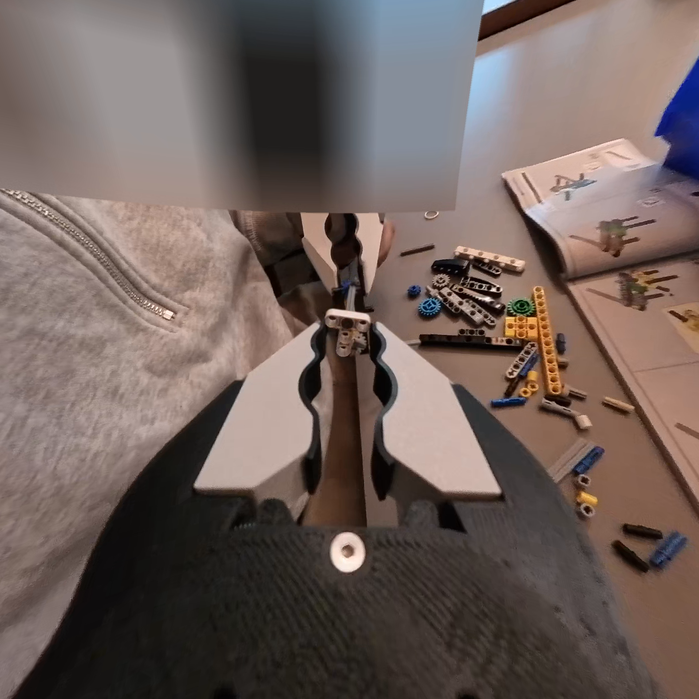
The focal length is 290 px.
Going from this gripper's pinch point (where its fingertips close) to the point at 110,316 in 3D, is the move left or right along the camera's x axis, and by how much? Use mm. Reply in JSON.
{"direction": "left", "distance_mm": 142}

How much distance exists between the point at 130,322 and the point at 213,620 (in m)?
0.195

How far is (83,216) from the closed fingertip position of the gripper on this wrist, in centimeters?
15.5

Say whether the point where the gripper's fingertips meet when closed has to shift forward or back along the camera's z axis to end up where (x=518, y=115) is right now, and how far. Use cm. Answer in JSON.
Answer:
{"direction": "forward", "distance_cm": 26.3}

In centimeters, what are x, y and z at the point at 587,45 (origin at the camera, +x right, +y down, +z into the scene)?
(36.4, -46.6, 44.9)

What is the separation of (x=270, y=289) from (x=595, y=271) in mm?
302

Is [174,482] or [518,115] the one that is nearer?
[174,482]

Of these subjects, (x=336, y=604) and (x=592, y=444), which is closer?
(x=336, y=604)

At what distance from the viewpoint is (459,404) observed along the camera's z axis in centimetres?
8.6

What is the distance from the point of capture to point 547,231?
0.278 meters

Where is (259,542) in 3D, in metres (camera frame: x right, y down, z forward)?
(-0.016, 0.034, 0.051)

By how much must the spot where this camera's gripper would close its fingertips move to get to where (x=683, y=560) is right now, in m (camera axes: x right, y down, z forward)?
(0.187, 0.133, 0.012)

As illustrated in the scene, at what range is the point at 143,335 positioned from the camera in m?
0.193

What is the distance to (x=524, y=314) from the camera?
0.260 m

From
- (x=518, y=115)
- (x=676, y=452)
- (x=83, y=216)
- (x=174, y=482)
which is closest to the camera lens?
(x=174, y=482)

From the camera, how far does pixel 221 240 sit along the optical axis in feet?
0.882

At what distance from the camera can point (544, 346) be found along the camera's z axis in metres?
0.238

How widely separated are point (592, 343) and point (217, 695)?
0.295 m

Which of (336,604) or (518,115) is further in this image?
(518,115)

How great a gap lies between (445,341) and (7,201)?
0.281 meters

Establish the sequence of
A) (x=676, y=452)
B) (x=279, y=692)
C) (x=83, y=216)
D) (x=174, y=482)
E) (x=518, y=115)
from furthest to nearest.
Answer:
1. (x=518, y=115)
2. (x=676, y=452)
3. (x=83, y=216)
4. (x=174, y=482)
5. (x=279, y=692)

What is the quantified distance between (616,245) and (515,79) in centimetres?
40.5

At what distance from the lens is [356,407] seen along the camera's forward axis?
28.0 cm

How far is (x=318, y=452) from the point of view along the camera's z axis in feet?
0.241

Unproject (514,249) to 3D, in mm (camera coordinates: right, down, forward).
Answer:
(171, -104, 305)

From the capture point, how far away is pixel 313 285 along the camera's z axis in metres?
0.391

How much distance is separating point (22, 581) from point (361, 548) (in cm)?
16.3
